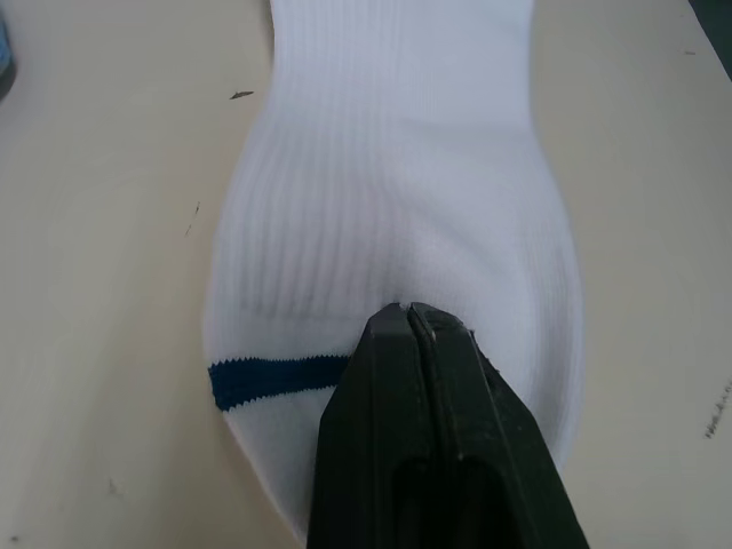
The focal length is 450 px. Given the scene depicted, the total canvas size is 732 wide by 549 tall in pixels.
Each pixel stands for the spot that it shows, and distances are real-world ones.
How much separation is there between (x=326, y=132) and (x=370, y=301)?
0.048 m

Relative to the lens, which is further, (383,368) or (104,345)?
(104,345)

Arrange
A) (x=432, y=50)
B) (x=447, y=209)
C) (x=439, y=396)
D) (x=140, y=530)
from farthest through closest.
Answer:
(x=432, y=50)
(x=447, y=209)
(x=140, y=530)
(x=439, y=396)

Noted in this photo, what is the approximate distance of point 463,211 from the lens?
0.107m

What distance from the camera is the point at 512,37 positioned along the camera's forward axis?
147 mm

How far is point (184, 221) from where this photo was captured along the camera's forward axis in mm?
112

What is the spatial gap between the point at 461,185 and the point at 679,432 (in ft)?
0.243

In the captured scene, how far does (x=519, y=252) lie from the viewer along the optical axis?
0.105 metres

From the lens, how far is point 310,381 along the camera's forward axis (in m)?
0.083

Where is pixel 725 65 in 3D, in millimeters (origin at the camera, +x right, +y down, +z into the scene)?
(133, -76, 163)

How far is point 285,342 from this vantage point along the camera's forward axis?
0.288ft

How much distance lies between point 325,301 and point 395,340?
24mm

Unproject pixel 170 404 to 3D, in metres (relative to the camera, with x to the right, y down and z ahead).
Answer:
(-0.040, 0.028, 0.095)

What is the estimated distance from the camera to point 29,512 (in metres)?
0.089

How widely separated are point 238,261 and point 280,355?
23 millimetres

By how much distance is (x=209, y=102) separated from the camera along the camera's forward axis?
137 millimetres

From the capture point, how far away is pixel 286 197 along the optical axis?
0.333ft

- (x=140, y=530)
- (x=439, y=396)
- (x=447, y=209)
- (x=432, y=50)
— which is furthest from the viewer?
(x=432, y=50)

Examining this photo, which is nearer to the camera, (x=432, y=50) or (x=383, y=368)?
(x=383, y=368)

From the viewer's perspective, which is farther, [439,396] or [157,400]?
[157,400]

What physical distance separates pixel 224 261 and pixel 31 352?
52 mm

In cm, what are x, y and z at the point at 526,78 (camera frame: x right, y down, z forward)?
(5.1, -6.1, 14.0)

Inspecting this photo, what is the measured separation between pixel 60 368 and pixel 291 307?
0.189ft
